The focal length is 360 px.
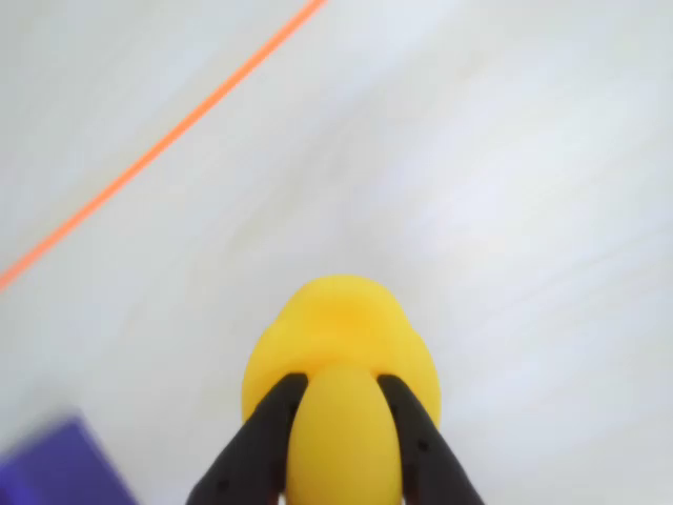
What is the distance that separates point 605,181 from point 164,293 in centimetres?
30.3

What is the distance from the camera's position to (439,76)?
24.4 centimetres

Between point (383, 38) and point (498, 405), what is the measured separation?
0.253 meters

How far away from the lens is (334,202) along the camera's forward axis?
0.834 feet

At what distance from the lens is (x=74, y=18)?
299 millimetres

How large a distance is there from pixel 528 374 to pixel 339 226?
5.88 inches

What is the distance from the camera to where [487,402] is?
227mm

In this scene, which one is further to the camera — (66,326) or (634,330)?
(66,326)

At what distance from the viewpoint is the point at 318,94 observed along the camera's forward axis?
26.0 cm

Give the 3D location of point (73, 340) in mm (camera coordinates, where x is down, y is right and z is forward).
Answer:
(51, -188, 294)

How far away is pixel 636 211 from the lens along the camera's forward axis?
0.217 m

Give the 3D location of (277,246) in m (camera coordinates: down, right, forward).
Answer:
(-0.021, -0.022, 0.261)

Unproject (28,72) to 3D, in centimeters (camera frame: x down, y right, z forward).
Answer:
(-17.4, -23.7, 30.8)

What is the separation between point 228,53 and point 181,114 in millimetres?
57

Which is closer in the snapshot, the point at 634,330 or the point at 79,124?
the point at 634,330

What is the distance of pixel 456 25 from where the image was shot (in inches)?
9.56

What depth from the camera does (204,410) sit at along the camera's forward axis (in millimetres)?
268

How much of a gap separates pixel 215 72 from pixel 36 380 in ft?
0.933

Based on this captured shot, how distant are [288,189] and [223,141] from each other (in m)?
0.064

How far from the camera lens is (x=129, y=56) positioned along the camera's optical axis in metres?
0.287
